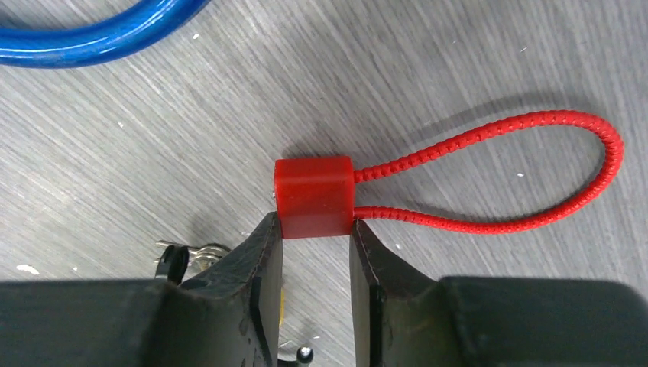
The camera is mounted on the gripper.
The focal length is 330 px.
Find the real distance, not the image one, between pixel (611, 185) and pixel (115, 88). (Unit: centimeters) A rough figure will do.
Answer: 21 cm
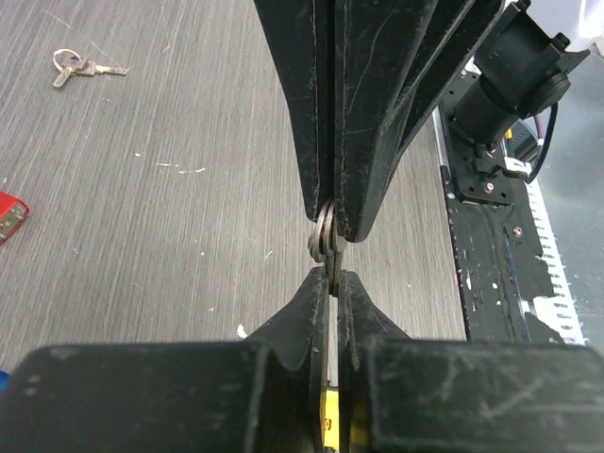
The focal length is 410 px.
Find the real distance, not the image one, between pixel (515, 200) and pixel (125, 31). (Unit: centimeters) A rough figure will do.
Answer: 44 cm
